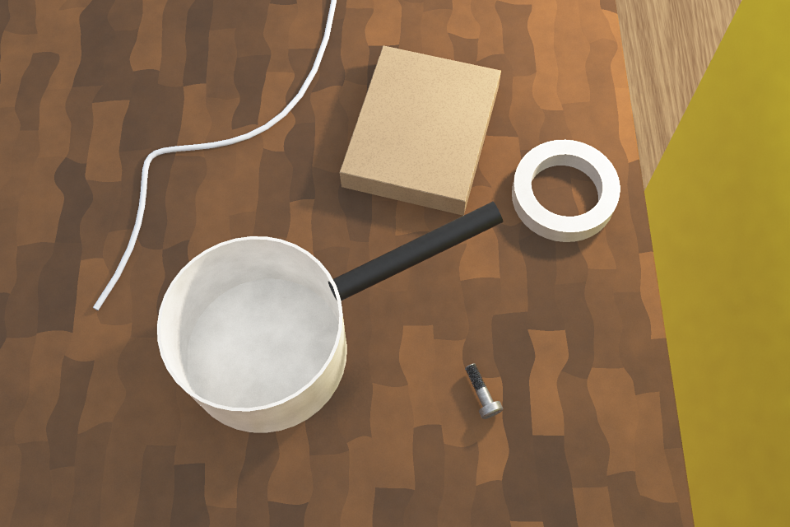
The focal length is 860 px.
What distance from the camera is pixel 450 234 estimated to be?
2.621 ft

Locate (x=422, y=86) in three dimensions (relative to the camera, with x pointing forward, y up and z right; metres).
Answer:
(0.965, 0.198, 0.031)

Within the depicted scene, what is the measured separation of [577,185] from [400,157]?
0.198 metres

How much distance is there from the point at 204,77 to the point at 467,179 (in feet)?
1.124

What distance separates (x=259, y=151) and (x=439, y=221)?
0.219 m

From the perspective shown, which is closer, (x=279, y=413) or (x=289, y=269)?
(x=279, y=413)

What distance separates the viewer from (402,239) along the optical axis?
0.926 m

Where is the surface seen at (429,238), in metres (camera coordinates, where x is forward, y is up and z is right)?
(0.801, 0.023, 0.032)

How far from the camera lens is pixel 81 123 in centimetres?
99.3

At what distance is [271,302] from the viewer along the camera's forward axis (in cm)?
89.5

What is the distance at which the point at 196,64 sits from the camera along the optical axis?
1.023 metres

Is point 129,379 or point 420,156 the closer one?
point 129,379

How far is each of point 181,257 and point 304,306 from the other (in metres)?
0.147

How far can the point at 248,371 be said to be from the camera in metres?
0.865

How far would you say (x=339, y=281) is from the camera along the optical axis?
0.804 metres

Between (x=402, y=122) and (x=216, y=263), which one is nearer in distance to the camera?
(x=216, y=263)

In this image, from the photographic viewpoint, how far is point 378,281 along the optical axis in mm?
806
